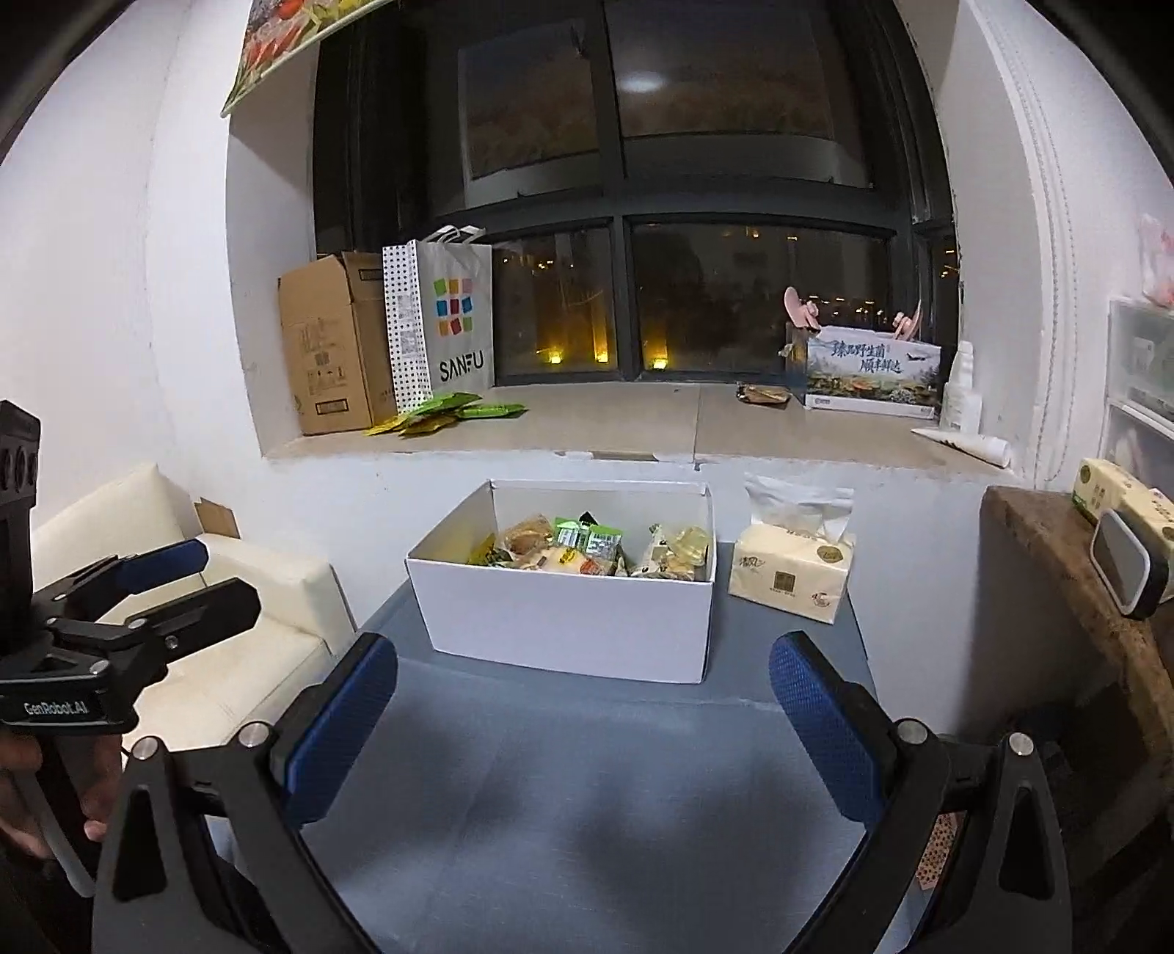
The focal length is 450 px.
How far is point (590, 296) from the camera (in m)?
1.05
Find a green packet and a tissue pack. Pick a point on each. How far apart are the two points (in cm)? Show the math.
Green packet: at (467, 412), depth ≈ 85.0 cm
Tissue pack: at (780, 568), depth ≈ 44.5 cm
Gap across the image ≈ 50.0 cm
Depth gap = 85.0 − 44.5 = 40.5 cm
Distance = √(gap across the image² + depth gap²) = √(50.0² + 40.5²) = 64.3 cm
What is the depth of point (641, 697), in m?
0.38
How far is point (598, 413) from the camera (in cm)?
80.9
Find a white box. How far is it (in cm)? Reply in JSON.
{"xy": [617, 627], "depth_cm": 37.5}
